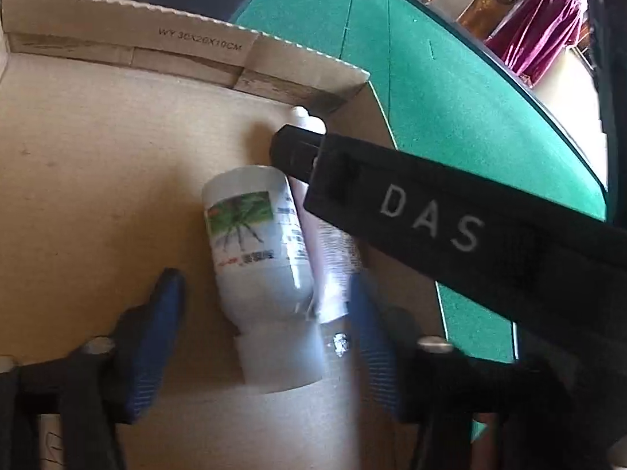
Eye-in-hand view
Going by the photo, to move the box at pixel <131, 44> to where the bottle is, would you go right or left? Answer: right
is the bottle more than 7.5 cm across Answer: No.
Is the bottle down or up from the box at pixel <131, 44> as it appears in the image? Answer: down
